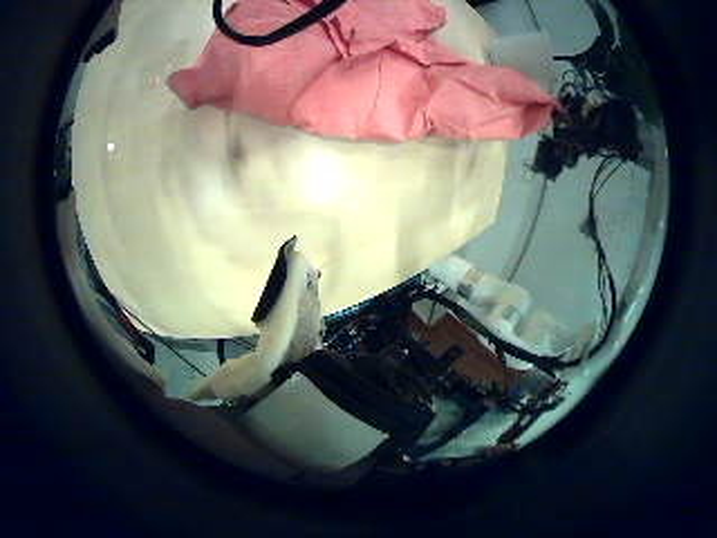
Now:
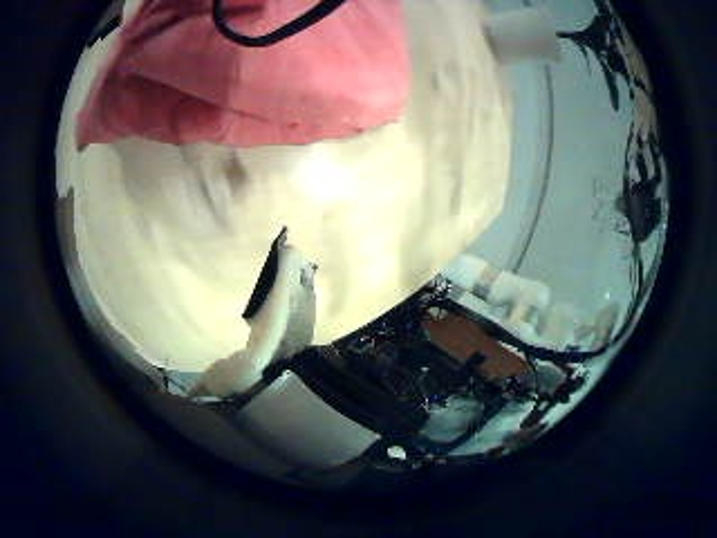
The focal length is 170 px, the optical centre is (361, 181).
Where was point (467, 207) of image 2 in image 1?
[461, 209]
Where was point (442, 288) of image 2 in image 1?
[428, 282]
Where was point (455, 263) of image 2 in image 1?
[443, 262]
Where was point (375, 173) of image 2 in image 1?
[379, 167]
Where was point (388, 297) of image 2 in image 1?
[381, 278]
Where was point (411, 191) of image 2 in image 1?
[407, 186]
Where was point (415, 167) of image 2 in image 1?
[412, 166]
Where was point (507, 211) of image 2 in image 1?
[505, 224]
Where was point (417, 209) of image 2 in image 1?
[412, 202]
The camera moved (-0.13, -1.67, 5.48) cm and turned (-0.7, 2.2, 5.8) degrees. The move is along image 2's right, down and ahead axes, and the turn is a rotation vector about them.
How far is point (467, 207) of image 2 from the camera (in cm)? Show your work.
Same point in image 1: (461, 209)
Lens distortion: too large to triangulate
Depth ≈ 34.2 cm
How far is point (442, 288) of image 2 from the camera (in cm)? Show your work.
Same point in image 1: (428, 282)
Lens distortion: too large to triangulate
Depth ≈ 45.9 cm
